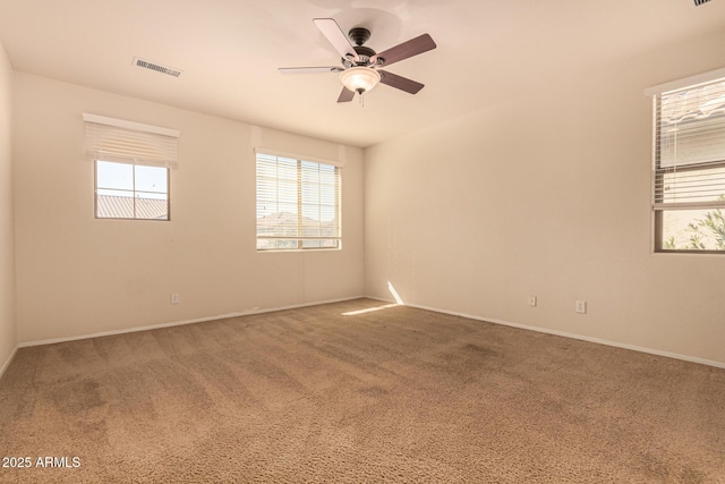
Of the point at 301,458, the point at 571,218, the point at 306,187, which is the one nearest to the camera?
the point at 301,458

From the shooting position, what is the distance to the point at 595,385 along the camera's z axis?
2.38 metres

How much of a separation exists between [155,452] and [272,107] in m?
3.66

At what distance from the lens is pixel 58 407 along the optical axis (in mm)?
2096

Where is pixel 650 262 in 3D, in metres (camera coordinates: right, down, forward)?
(2.64, 0.19, 3.02)

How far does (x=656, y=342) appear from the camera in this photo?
300 cm

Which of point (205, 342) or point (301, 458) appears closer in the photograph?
point (301, 458)

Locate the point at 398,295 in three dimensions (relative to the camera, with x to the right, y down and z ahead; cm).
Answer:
(59, 88, 547)

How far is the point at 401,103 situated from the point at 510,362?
10.1 feet

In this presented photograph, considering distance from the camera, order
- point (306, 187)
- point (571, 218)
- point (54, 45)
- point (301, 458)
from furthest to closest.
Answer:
1. point (306, 187)
2. point (571, 218)
3. point (54, 45)
4. point (301, 458)

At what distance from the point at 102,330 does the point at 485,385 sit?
3.99 m

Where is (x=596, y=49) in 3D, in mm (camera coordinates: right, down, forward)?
(2052, -1689, 2889)

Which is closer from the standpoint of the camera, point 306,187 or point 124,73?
point 124,73

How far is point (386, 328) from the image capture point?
156 inches

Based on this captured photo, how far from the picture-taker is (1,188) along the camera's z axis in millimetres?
2795

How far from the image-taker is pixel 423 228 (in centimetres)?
504

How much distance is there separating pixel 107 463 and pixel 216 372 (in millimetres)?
1095

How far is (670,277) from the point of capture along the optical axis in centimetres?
293

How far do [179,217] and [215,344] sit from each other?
69.1 inches

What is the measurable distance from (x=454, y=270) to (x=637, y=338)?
2055 millimetres

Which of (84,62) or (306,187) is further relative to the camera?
(306,187)

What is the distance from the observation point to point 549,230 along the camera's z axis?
369 cm

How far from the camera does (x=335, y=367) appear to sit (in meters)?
2.75
